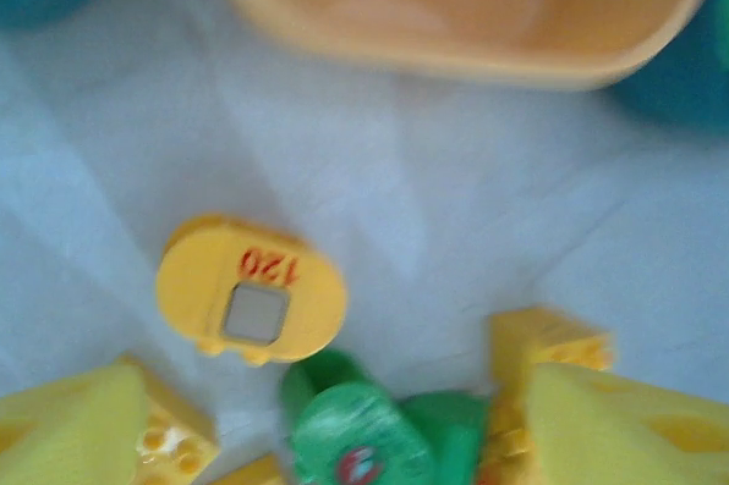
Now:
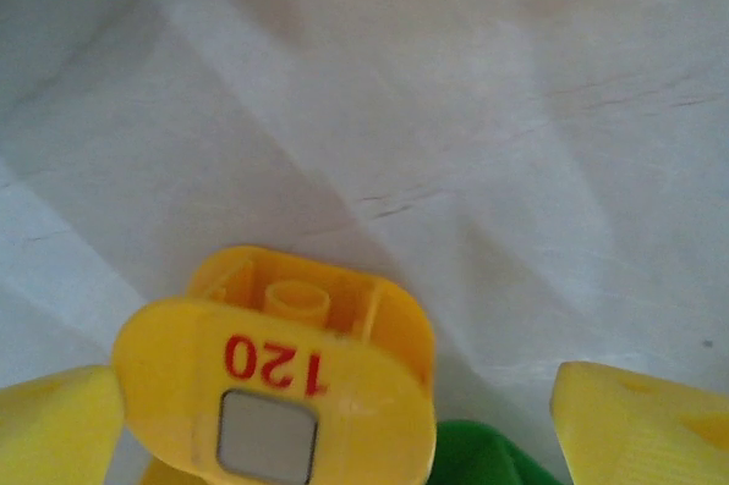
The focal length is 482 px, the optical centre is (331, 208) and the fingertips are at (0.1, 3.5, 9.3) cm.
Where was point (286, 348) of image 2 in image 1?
[279, 255]
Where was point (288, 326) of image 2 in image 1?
[281, 243]
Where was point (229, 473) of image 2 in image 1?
[225, 339]
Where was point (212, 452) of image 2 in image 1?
[218, 325]
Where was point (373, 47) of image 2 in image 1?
[314, 109]
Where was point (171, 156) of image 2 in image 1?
[178, 147]
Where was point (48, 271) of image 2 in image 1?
[64, 213]
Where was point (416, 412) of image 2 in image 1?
[338, 296]
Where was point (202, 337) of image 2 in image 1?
[229, 249]
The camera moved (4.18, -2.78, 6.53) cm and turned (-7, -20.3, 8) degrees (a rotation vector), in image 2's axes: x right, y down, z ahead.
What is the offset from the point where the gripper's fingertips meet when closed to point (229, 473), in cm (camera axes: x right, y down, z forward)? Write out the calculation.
In image 1: (225, 339)
Lens distortion: small
With the camera's turn undone = (225, 339) rotated by (7, 20.3, -8) degrees = (413, 277)
Shift in y = 277 - 473 = -196 px
Pixels from centre = 277 - 208 = 69 px
Depth = (focal length * move down - pixels from centre * move ahead) / shift = (482 * (-2.78) - 69 * 6.53) / (-196) = (-1339.96 - 450.57) / (-196) = -1790.53 / (-196) = 9.1 cm
Right of the camera = (x - centre x) * depth / focal length = (229 - 331) * 9.1 / 482 = -1.9 cm
Down from the camera = (y - centre y) * depth / focal length = (473 - 208) * 9.1 / 482 = 5.0 cm
Offset = (right, down, depth) - fingertips = (-1.9, 5.0, 9.1) - (0.1, 3.5, 9.3) = (-2.0, 1.5, -0.2) cm
Between the fingers? maybe
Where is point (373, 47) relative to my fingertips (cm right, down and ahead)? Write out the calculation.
In image 1: (314, 109)
Lens distortion: small
With the camera's turn undone = (314, 109) rotated by (7, 20.3, -8) degrees = (473, 30)
Shift in x = 473 - 373 = 100 px
Pixels from centre = 473 - 331 = 142 px
Depth = (focal length * move right - pixels from centre * move ahead) / shift = (482 * 4.18 - 142 * 6.53) / 100 = (2014.76 - 927.26) / 100 = 1087.5 / 100 = 10.9 cm
Right of the camera = (x - centre x) * depth / focal length = (373 - 331) * 10.9 / 482 = 0.9 cm
Down from the camera = (y - centre y) * depth / focal length = (47 - 208) * 10.9 / 482 = -3.6 cm
Offset = (right, down, depth) - fingertips = (0.9, -3.6, 10.9) - (0.1, 3.5, 9.3) = (0.8, -7.1, 1.6) cm
Between the fingers? no
